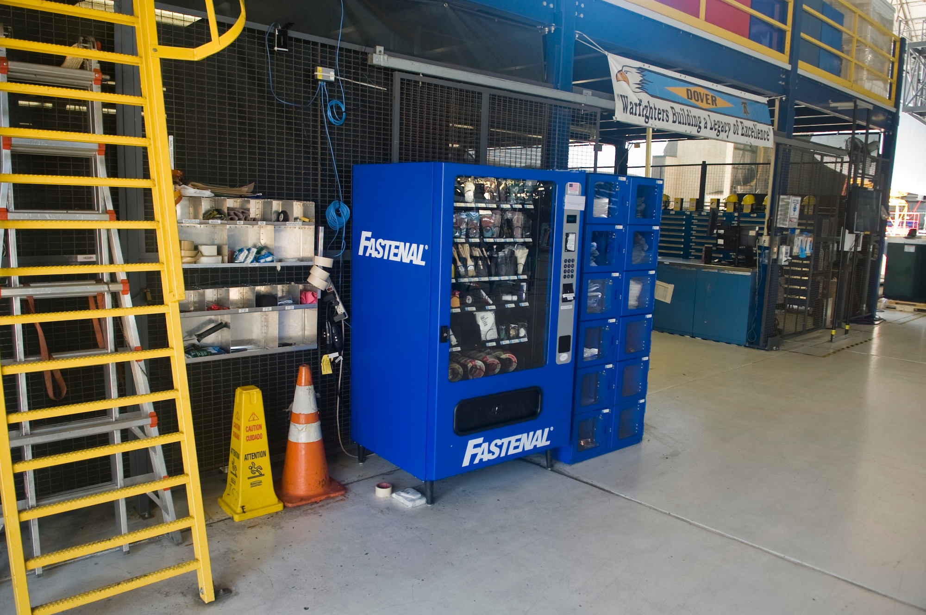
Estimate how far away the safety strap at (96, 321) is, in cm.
331.6
